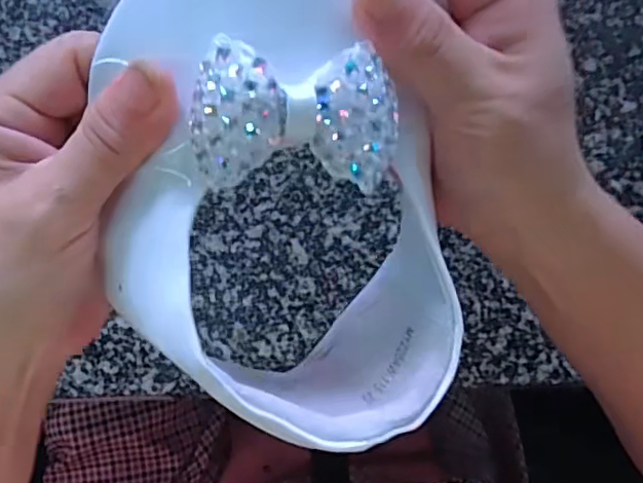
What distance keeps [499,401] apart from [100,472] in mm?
299

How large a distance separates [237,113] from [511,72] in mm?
78

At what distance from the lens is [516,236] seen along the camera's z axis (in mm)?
211

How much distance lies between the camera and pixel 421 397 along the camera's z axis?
0.612ft

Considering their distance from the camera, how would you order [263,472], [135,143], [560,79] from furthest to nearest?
[263,472] → [560,79] → [135,143]

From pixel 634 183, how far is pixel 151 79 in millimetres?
279

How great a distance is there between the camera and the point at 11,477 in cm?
19.2

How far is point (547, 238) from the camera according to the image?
0.685ft

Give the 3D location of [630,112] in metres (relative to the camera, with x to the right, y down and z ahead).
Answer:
(0.158, -0.067, 0.345)

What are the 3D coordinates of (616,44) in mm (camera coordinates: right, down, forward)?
(153, -103, 349)

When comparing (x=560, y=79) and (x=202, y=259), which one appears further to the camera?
(x=202, y=259)

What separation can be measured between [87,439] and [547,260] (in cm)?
30.7

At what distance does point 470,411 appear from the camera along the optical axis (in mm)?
482

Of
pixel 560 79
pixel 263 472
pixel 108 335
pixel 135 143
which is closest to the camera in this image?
pixel 135 143

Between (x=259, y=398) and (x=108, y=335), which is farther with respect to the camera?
(x=108, y=335)

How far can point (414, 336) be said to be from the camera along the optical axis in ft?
0.660

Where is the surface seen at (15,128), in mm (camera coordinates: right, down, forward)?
(-86, -32, 162)

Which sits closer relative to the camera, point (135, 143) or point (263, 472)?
point (135, 143)

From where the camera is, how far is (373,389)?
202 mm

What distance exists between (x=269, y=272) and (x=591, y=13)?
219 millimetres

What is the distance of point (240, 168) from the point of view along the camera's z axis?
0.162 m

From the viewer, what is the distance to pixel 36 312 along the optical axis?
161 millimetres
